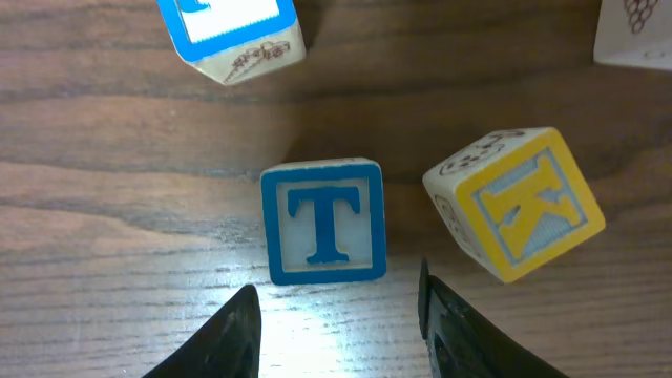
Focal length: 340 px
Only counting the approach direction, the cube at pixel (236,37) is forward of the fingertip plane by 0.015 m.
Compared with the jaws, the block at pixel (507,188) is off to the right.
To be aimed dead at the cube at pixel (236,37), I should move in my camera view up.
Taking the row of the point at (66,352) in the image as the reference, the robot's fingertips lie above it.
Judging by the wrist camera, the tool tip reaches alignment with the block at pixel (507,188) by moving up.
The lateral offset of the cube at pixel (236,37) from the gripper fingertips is 0.022 m to the left.
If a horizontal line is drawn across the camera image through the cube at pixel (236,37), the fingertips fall below it.
